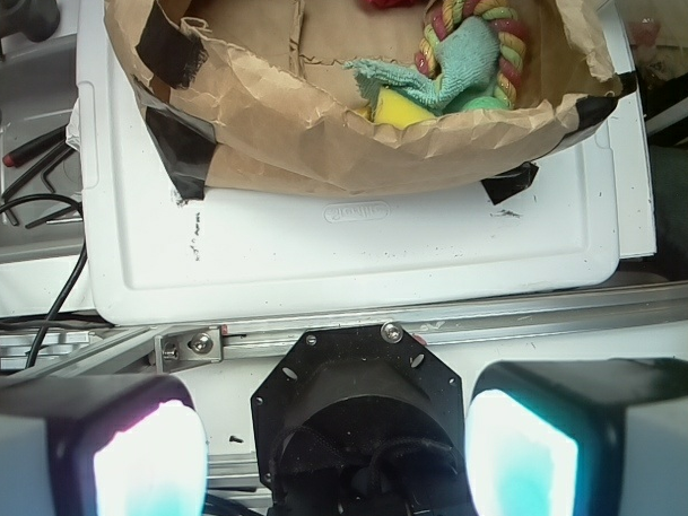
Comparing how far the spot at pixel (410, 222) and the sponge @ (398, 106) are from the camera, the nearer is the sponge @ (398, 106).
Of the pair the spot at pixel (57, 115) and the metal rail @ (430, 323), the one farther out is the spot at pixel (57, 115).
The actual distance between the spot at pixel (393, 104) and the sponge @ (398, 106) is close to 3 mm.
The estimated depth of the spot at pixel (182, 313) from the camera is 280 mm.
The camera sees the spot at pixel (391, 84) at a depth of 229 mm.
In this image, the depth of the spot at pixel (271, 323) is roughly 285 mm.
